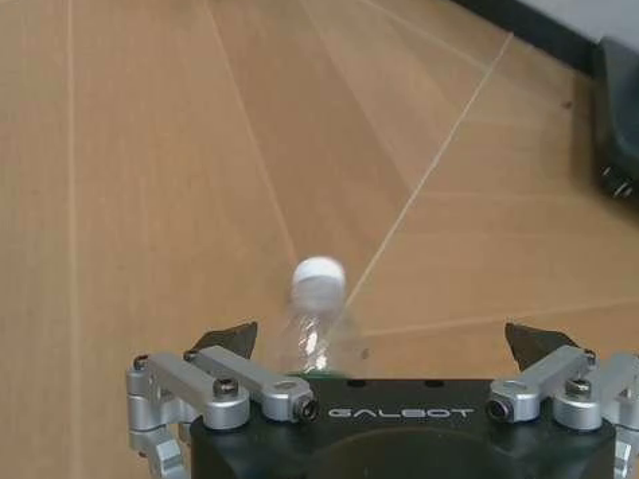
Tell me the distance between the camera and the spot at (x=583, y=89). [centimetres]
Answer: about 85.8 centimeters
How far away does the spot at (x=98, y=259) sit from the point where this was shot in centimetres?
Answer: about 33.4 centimeters
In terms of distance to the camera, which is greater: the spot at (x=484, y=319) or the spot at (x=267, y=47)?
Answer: the spot at (x=267, y=47)
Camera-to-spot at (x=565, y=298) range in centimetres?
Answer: about 45.9 centimeters
